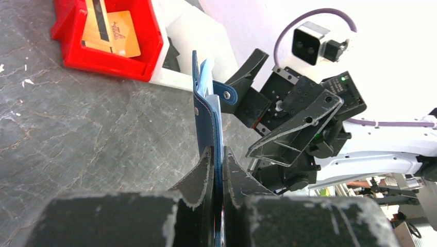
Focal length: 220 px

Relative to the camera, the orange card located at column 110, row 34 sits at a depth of 33.6 cm.
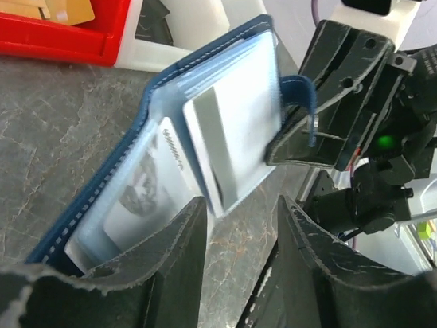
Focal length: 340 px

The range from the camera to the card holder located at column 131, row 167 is 12.8 cm.
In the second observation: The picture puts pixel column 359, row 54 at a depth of 23.0 cm.
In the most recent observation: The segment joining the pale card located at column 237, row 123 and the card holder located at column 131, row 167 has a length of 6.7 cm.
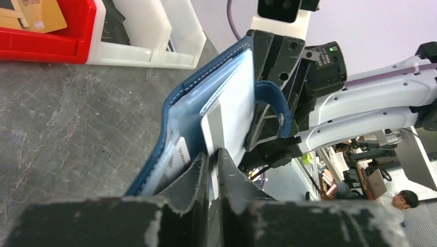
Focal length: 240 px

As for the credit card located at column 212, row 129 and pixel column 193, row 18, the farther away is pixel column 193, row 18.
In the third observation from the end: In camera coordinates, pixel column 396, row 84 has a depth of 63.5 cm.
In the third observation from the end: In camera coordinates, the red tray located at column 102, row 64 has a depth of 28.9 cm.
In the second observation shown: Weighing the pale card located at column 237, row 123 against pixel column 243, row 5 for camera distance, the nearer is the pale card located at column 237, row 123.
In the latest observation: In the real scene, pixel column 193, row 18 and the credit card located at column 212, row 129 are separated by 39.5 cm, point to point.
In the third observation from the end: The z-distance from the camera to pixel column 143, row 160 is 32.5 cm.
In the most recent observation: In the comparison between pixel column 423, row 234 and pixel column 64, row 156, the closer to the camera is pixel column 64, row 156.
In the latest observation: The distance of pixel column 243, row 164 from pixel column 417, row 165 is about 82.3 cm.
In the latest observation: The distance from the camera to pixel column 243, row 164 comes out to 52.7 cm.
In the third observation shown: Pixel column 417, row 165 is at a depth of 92.2 cm.
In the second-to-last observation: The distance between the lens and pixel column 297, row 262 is 8.8 cm.
